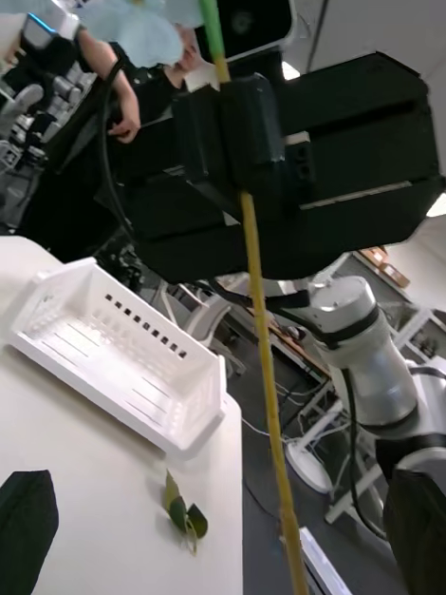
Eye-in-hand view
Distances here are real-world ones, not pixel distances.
Pixel <30, 75> and pixel <96, 403> are 2.0 metres apart.
Checking pixel <20, 77> against pixel <226, 256>, the farther from the camera turns out to be pixel <20, 77>.
The 3D distance between pixel <226, 256> and pixel <89, 245> comes to 1.5 metres.
Between pixel <255, 575> and pixel <96, 403>, the one lying at greater depth is pixel <255, 575>.
